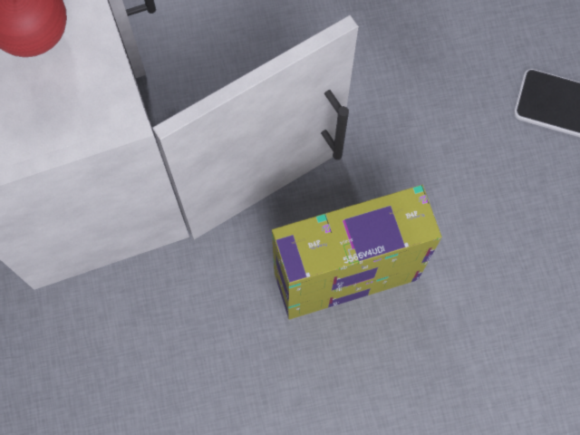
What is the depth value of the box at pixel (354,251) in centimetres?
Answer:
102.3 centimetres
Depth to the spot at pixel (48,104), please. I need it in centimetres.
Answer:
91.0 centimetres
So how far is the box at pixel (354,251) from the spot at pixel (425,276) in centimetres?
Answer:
22.2 centimetres
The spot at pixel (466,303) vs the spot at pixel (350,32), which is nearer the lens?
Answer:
the spot at pixel (350,32)
